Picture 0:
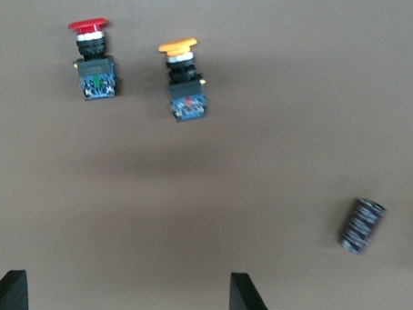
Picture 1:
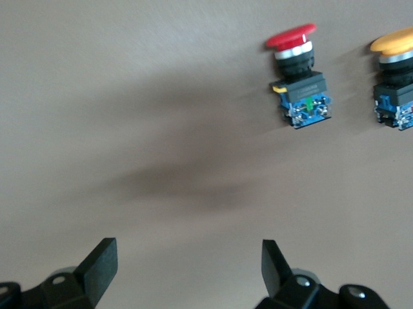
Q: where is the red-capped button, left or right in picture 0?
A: left
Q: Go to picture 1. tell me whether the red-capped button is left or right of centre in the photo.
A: right
